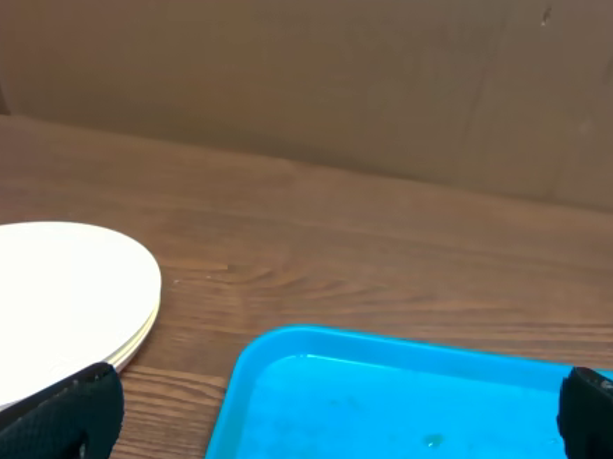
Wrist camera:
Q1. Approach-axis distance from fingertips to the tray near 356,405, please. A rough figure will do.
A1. 14 centimeters.

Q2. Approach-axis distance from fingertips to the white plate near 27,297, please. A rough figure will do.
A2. 19 centimeters.

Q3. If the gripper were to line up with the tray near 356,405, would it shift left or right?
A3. Right.

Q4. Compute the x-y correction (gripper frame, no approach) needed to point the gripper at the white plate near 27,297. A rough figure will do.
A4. Left by 22 centimeters, then down by 11 centimeters.

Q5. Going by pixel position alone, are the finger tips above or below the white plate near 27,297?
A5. Below.

